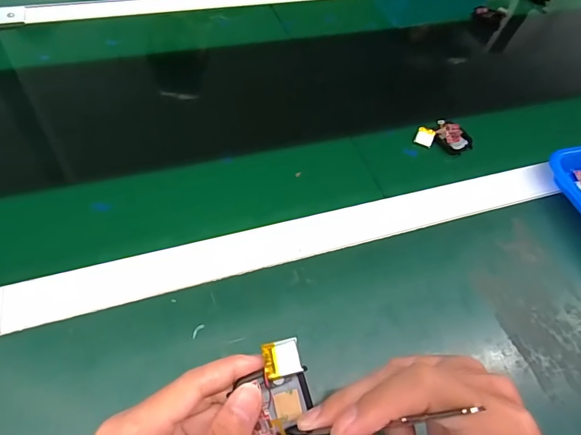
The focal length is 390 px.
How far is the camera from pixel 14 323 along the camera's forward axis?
12.16 inches

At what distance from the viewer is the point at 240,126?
0.92 metres

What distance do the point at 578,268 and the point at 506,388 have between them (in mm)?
280

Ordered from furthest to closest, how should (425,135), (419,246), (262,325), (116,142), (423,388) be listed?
(116,142) > (425,135) > (419,246) > (262,325) > (423,388)

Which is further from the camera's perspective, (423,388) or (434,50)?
(434,50)

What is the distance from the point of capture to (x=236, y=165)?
1.406ft

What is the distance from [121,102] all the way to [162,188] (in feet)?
1.89

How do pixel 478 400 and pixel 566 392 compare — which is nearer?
pixel 478 400

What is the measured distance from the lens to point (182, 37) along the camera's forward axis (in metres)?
0.93

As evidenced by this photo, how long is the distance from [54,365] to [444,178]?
0.42 metres

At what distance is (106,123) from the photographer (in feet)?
2.75

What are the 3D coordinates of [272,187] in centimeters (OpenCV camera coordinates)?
(-2.2, -3.5, 42.7)

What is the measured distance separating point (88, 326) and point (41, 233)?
0.332 ft

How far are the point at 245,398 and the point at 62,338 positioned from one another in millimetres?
177

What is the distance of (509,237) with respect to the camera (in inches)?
16.97

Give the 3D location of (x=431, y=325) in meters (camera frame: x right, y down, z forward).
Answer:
(0.121, 0.092, 0.369)

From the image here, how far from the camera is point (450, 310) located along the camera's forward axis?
0.38m

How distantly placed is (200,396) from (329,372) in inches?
5.42

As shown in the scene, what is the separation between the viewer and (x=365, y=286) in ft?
1.24

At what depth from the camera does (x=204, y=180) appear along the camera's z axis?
417 mm

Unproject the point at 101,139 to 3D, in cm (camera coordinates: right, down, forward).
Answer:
(-42.7, -17.7, 83.3)

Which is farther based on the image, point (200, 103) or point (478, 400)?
point (200, 103)

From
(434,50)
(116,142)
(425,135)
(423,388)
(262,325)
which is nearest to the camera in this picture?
(423,388)
